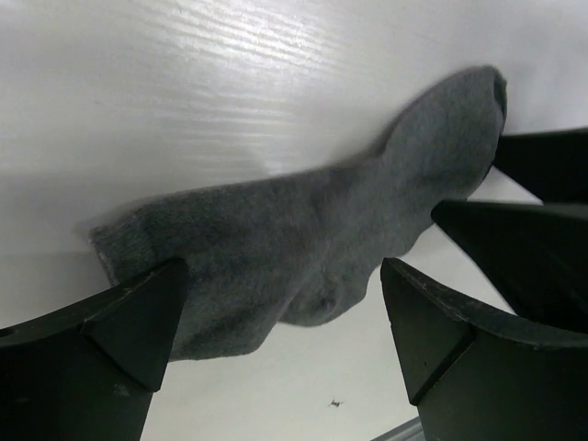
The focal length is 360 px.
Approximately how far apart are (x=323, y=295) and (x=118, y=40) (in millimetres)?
148

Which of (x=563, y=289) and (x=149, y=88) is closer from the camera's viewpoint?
(x=149, y=88)

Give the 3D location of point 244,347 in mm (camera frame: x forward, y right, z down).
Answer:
(181, -26, 62)

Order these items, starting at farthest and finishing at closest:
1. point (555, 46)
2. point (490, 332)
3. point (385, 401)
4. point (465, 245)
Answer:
point (385, 401) > point (555, 46) > point (465, 245) > point (490, 332)

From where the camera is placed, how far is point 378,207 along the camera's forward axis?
0.20 m

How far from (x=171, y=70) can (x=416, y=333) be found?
0.12 metres

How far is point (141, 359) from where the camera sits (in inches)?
4.29

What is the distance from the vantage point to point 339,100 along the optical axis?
0.16 m

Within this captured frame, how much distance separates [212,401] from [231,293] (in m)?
0.07

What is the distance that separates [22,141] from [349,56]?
0.409 ft

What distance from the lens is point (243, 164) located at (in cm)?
14.8

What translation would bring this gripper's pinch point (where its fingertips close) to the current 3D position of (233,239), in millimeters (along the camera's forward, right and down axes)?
(7, -21, -10)

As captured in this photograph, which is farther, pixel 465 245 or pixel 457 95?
pixel 457 95

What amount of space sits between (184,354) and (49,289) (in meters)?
0.06

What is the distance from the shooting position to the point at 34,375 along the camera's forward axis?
65 mm

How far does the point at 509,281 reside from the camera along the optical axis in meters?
0.16

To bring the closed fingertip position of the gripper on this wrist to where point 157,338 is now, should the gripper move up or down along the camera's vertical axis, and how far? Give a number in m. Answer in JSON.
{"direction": "down", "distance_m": 0.022}

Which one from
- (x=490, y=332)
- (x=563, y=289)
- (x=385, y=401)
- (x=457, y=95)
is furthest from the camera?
(x=385, y=401)

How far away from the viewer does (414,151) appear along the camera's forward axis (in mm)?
192

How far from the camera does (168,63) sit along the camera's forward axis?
4.69 inches

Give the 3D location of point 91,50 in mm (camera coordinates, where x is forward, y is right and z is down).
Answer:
(107, -62, -53)

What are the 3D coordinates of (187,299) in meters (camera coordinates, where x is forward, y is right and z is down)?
(0.155, -0.047, 0.032)

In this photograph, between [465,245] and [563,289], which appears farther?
[465,245]

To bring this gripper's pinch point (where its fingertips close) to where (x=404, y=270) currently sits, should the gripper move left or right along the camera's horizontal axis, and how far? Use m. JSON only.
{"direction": "right", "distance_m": 0.043}

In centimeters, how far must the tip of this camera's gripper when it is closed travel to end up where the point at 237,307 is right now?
3.6

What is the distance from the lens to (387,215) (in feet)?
0.66

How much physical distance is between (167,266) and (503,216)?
0.14m
